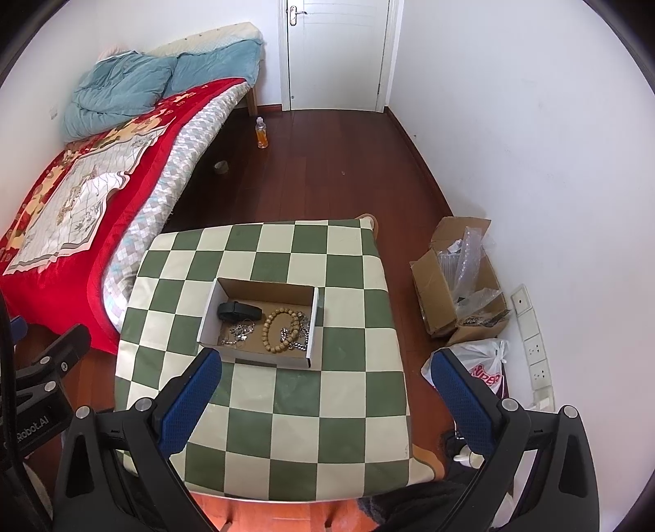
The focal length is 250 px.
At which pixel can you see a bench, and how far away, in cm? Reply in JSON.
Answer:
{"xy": [286, 442], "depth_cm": 34.8}

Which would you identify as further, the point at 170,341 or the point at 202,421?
the point at 170,341

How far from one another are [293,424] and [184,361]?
9.17 inches

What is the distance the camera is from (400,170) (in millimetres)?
1493

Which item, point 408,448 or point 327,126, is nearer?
point 408,448

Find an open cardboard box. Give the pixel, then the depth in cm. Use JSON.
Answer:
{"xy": [209, 312], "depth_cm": 39.6}

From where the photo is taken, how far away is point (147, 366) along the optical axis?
1.290 feet

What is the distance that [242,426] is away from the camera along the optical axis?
1.170 feet

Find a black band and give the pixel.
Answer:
[237,311]

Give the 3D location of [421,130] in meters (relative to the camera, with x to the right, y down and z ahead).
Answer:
(0.644, -0.996, 1.406)

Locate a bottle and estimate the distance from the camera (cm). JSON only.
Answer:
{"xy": [262, 133], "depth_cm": 149.9}

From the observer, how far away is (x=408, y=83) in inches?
56.06

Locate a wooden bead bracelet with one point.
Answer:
(270, 330)

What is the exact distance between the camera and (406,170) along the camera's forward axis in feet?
4.905

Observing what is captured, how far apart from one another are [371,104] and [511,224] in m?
1.920

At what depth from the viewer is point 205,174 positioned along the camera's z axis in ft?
4.700

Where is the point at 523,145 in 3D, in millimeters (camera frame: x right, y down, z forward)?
(689, -462, 587)

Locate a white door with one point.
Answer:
(335, 54)

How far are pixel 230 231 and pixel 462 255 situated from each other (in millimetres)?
832

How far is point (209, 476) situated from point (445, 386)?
1.441 ft

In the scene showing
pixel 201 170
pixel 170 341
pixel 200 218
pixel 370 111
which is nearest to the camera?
pixel 170 341

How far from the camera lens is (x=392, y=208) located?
129.7cm

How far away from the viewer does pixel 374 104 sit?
1.958 m
